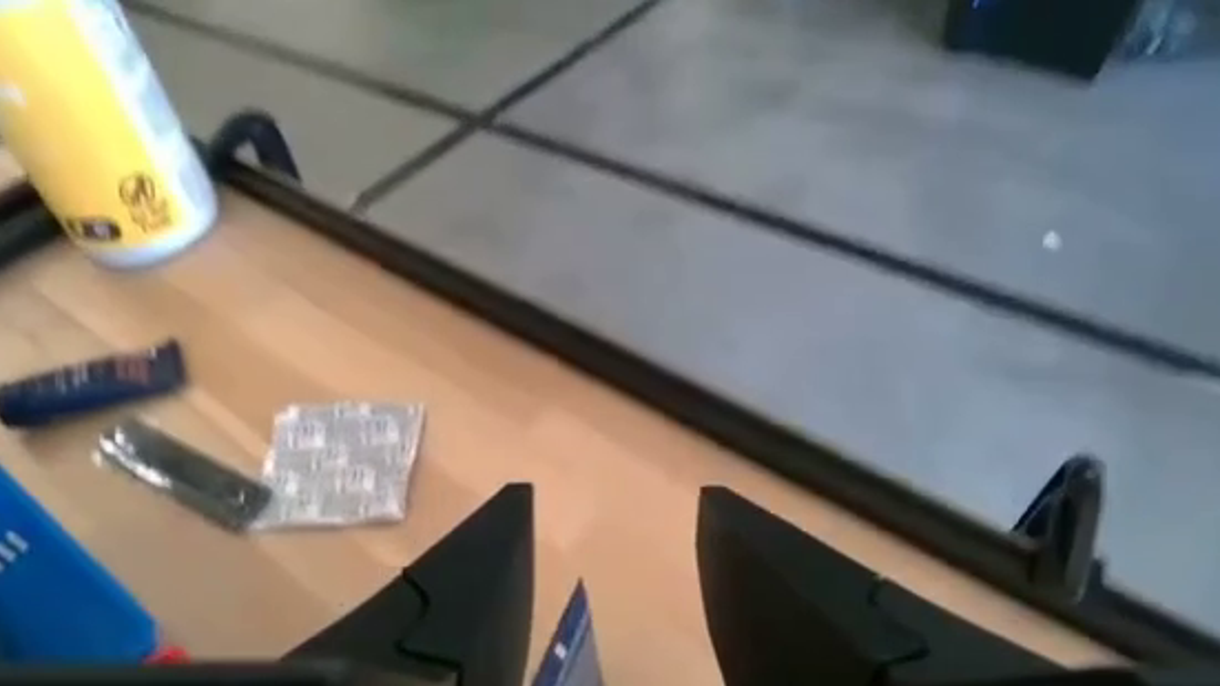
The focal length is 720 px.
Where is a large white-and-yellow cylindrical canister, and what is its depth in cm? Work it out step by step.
Position in the image: (56, 116)
Edge pixels: (9, 151), (145, 53)
Span in the image = sqrt((145 - 9)**2 + (151 - 53)**2) = 168 px
Real span ~ 10.9 cm
Distance from the camera = focal length * real span / span in the image = 720 * 10.9 / 168 = 46.7 cm
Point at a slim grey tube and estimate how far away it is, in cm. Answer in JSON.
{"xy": [182, 470], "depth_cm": 40.9}
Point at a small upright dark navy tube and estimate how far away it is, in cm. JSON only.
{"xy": [567, 669], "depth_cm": 23.8}
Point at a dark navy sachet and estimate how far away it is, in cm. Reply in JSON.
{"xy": [85, 381], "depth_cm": 43.7}
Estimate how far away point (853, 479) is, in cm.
36.3
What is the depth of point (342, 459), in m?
0.41
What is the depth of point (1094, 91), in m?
2.15
